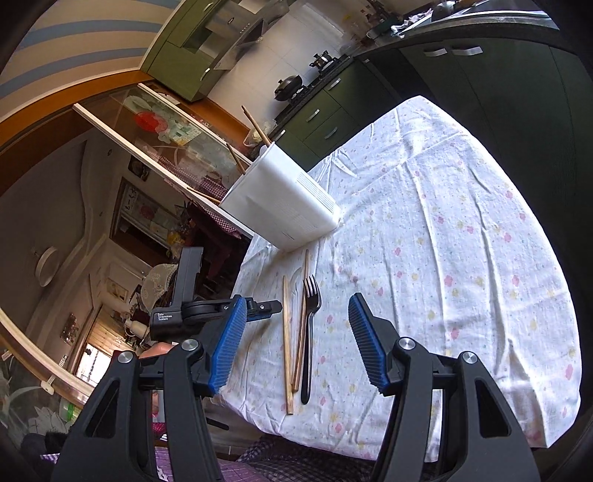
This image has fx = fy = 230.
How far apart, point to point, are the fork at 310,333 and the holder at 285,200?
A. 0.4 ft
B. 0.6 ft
B.
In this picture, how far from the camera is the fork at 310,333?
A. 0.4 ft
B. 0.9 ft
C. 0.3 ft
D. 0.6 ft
B.
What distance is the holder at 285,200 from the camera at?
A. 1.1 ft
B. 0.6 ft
A.
